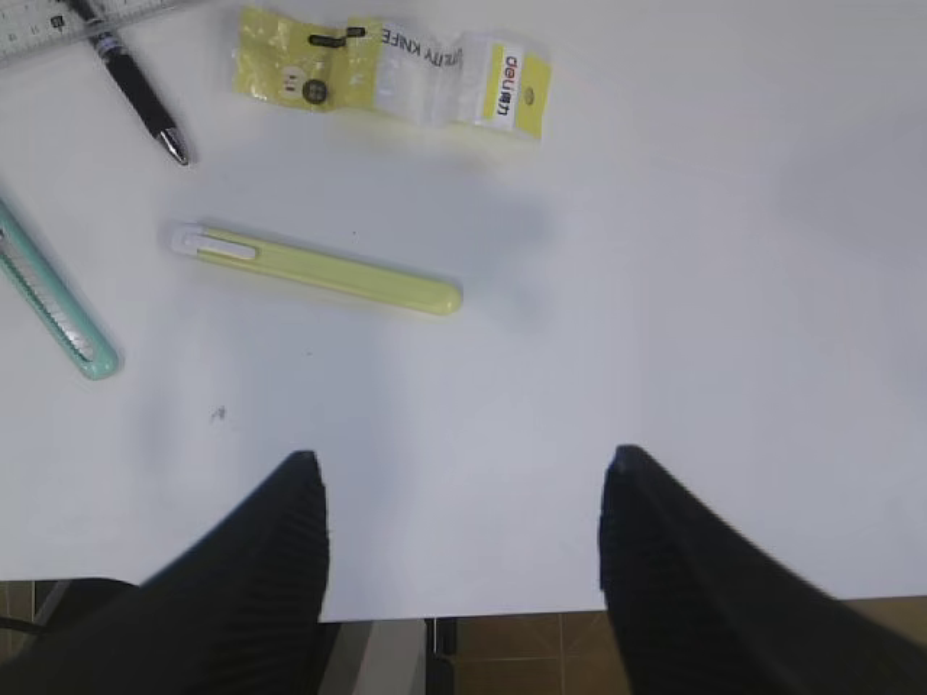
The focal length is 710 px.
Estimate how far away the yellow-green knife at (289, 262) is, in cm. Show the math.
Physical size: about 12.9 cm
Endpoints: (173, 236), (460, 302)
Size in the image = sqrt((460 - 173)^2 + (302 - 236)^2) = 294 px
Distance from the camera = focal length * physical size / size in the image = 710 * 12.9 / 294 = 31.2 cm
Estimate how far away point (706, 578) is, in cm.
7.9
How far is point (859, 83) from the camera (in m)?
0.328
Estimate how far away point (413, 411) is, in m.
0.326
